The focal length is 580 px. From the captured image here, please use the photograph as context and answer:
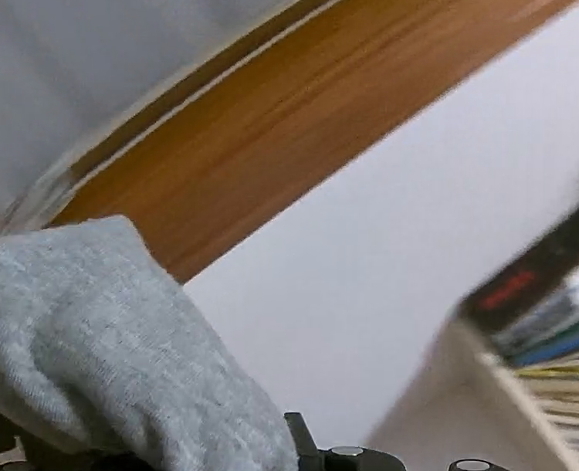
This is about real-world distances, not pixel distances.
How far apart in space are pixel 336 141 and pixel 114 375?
32.4 cm

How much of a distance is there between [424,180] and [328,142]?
15.8 centimetres

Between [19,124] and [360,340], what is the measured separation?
0.43 m

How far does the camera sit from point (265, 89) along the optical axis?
37.6 cm

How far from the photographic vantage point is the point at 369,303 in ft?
1.95

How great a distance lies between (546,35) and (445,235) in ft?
0.75

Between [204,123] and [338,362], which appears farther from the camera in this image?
[338,362]

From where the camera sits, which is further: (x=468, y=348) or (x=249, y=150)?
(x=468, y=348)

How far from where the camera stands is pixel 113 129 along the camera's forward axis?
38.7cm

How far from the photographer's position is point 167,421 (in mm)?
84

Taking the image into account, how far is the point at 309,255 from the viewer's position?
504 mm

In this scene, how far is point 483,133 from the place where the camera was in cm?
51.1

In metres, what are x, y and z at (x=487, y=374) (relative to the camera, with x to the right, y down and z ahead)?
(0.249, 0.168, 0.672)

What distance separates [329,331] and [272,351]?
6.5 cm

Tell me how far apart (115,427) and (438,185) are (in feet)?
1.57

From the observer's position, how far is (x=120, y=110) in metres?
0.39

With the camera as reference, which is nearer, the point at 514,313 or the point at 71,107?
the point at 71,107

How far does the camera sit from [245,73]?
38.1 cm

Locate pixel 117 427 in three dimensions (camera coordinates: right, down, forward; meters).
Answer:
(-0.027, 0.030, 0.084)

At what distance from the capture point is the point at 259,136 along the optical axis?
1.202 ft

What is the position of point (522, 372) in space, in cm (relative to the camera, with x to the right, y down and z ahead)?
(28.1, 15.9, 63.5)
